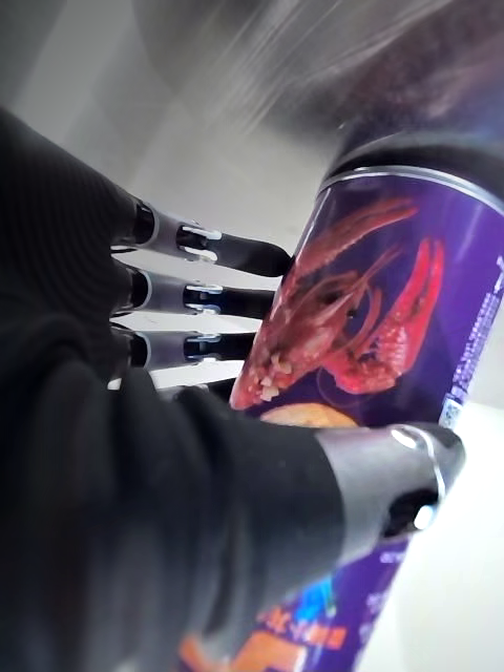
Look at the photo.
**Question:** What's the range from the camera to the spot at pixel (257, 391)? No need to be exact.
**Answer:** 11 centimetres

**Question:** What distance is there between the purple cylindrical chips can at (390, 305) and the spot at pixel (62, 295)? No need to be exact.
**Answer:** 9 centimetres

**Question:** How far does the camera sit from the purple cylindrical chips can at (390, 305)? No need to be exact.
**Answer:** 10 centimetres

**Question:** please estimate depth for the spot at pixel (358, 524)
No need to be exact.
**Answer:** 6 centimetres

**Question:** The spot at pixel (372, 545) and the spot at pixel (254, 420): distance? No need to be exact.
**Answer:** 4 centimetres

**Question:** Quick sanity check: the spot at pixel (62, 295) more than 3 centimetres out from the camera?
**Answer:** yes

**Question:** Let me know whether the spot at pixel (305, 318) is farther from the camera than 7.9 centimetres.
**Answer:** yes

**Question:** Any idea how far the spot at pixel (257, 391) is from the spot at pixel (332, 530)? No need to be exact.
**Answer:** 5 centimetres

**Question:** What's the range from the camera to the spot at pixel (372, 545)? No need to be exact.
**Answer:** 7 centimetres

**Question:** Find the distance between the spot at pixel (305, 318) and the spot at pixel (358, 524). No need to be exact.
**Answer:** 6 centimetres

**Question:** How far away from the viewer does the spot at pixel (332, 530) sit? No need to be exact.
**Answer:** 6 centimetres

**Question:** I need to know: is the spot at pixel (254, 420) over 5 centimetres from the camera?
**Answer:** yes

